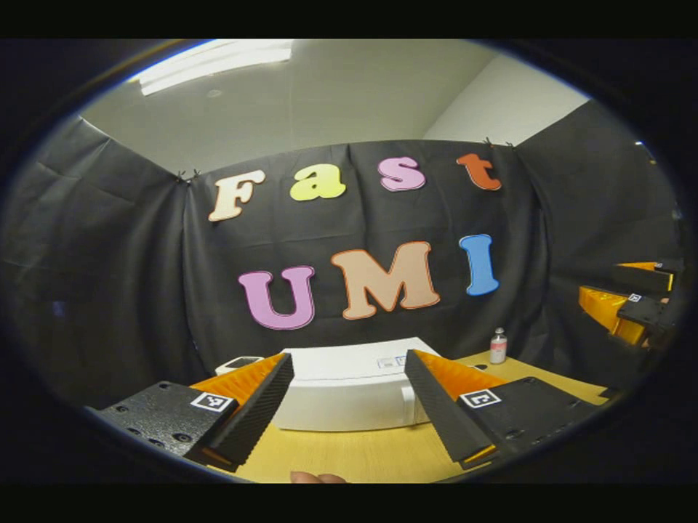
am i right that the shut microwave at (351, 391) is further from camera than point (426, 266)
No.
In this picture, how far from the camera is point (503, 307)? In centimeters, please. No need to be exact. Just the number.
67
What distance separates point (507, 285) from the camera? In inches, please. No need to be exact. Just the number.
27
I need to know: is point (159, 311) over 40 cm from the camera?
Yes.
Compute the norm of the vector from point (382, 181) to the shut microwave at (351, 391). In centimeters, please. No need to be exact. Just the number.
75
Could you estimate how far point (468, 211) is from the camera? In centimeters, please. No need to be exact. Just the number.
78
